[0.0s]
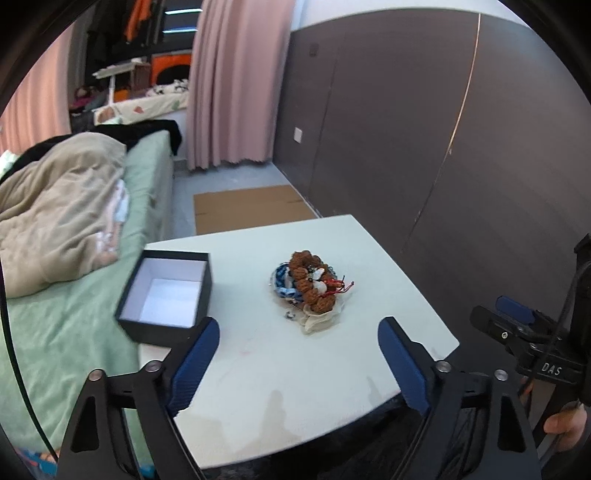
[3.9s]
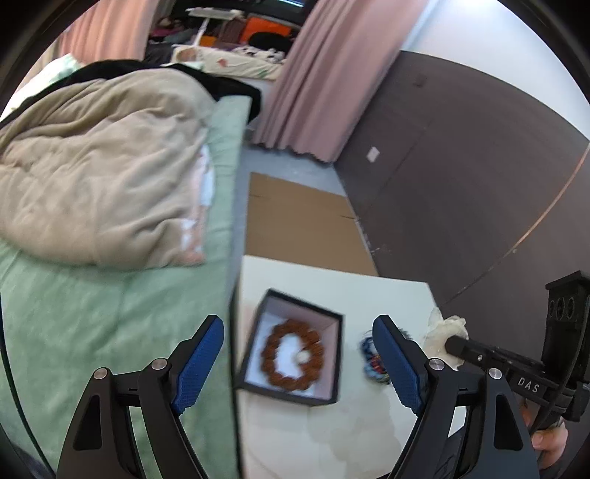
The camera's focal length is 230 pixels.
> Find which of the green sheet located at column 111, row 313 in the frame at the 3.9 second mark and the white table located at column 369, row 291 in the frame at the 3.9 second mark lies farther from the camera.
white table
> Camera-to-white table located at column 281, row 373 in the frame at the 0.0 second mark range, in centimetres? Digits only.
23.7
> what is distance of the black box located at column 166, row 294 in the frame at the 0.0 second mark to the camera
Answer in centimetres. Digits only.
28.4
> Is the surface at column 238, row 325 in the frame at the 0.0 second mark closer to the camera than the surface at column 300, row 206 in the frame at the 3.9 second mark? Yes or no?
yes
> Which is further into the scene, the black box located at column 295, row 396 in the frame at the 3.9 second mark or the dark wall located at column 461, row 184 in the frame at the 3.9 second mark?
dark wall
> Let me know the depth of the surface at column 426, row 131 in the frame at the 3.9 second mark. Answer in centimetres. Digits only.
88.0
